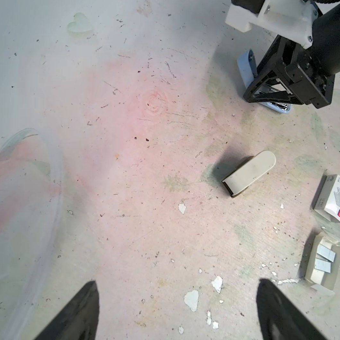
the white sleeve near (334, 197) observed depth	11.4 inches
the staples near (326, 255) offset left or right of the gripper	Right: 7.8 inches
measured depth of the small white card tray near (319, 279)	10.7 inches
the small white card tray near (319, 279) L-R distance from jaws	Right: 7.2 inches
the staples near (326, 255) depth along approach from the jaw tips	5.5 inches
